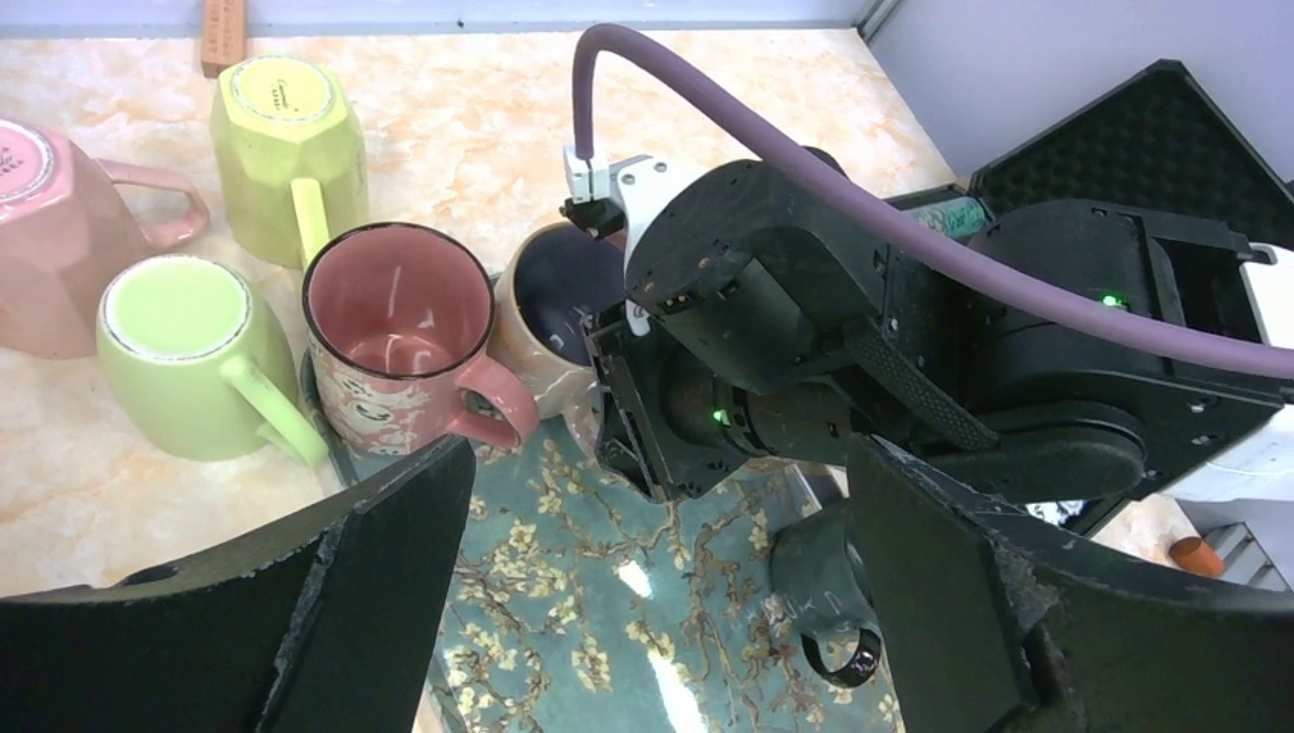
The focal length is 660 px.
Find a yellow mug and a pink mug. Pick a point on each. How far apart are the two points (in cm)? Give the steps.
Yellow mug: pixel (284, 125), depth: about 34.4 cm
Pink mug: pixel (397, 298), depth: about 37.5 cm
Difference across the image: about 10.0 cm
Depth difference = 37.5 - 34.4 = 3.1 cm
Straight-line distance = sqrt(difference across the image^2 + depth difference^2) = sqrt(10.0^2 + 3.1^2) = 10.5 cm
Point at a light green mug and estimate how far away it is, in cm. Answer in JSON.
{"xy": [196, 355], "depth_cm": 28.9}
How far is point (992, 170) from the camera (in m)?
0.67
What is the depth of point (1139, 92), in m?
0.62
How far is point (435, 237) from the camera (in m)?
0.34
